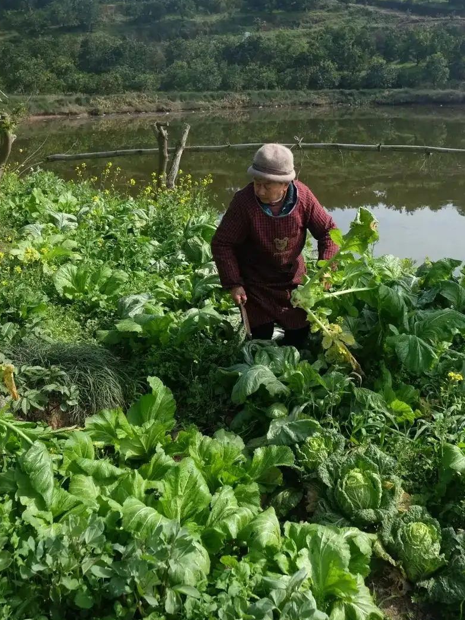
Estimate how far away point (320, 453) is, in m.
3.590
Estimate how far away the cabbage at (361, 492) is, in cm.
328.7
